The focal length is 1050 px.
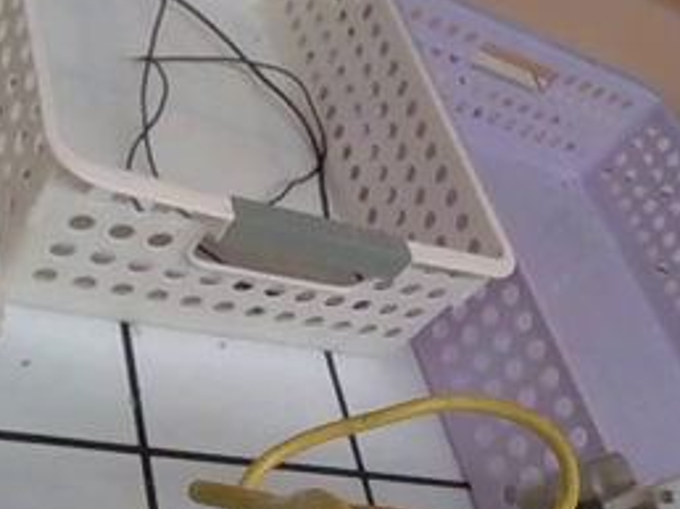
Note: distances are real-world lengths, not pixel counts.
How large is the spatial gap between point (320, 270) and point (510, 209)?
0.917 feet

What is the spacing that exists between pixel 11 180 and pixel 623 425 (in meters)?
0.361

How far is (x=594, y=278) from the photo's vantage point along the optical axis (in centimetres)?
66.2

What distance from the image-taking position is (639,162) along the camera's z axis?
28.11 inches

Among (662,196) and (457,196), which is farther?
(662,196)

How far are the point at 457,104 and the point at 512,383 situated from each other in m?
0.262

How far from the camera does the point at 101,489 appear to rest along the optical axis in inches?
13.85

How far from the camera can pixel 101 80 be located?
0.501 meters

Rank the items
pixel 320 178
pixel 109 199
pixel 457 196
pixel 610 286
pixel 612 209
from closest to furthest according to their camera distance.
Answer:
pixel 109 199, pixel 457 196, pixel 320 178, pixel 610 286, pixel 612 209

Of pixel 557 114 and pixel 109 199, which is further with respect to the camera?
pixel 557 114

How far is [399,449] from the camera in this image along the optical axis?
45.1 cm

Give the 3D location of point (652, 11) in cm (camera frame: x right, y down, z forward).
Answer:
(25.4, -19.6, 85.2)

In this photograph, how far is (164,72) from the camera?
52.5 centimetres

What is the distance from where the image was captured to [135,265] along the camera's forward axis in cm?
37.6

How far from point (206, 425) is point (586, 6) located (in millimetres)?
558

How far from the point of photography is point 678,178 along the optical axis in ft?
2.252

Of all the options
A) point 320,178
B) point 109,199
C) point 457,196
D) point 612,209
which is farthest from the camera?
point 612,209

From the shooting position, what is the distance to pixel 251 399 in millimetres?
420

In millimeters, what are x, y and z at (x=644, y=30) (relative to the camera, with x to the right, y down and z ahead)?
(251, -183, 864)

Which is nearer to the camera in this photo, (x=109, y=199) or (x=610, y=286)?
(x=109, y=199)

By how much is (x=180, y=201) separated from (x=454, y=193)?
168 mm

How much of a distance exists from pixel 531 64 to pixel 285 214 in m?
0.331

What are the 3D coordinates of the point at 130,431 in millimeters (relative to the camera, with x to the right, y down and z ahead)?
(-75, 64, 375)
